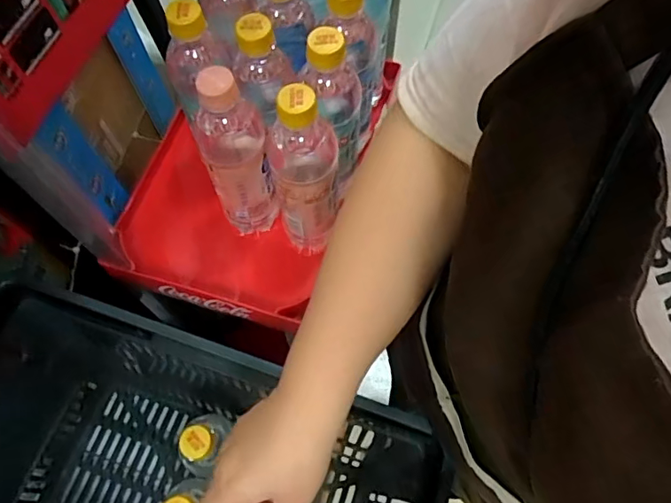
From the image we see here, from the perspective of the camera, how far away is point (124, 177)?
2.066 feet

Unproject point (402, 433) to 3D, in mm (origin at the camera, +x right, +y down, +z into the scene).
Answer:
(59, 161, 468)

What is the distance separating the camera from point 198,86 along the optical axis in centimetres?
39.8

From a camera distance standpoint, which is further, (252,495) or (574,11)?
(252,495)

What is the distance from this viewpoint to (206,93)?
0.393 meters

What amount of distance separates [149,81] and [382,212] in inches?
17.20

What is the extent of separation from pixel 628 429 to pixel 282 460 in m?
0.215

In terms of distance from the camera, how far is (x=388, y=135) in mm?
316

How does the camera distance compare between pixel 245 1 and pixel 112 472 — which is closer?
pixel 245 1

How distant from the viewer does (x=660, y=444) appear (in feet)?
0.484

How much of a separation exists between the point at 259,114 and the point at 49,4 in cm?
17.7

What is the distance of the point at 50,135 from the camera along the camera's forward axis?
0.440 meters

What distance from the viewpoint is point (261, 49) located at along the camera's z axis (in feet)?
1.394

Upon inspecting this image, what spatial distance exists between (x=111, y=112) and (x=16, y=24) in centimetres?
22.8

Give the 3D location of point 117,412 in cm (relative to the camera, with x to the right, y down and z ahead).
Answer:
(-29.2, 21.5, 69.5)

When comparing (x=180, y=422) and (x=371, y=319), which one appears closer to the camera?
(x=371, y=319)

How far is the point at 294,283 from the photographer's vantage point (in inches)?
21.75

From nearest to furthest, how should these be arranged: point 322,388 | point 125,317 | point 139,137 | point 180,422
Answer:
point 322,388 → point 125,317 → point 139,137 → point 180,422

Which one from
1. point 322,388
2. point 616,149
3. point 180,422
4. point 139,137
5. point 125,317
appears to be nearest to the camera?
point 616,149

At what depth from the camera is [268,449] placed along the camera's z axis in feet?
1.054

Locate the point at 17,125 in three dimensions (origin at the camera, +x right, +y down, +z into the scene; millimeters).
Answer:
(-229, -91, 371)

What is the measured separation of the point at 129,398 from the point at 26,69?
0.475 metres

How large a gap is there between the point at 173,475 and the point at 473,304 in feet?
1.889
